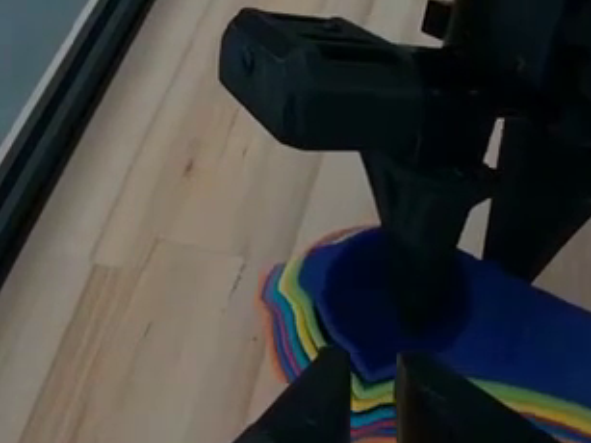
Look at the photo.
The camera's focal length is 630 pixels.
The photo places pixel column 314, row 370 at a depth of 9.3 centimetres.
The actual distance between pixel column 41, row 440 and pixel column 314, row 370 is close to 21.0 centimetres.
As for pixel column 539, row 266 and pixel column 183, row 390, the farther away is pixel column 183, row 390.
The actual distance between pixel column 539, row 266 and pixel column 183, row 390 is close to 15.5 centimetres.
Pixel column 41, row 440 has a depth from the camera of 25.8 centimetres.
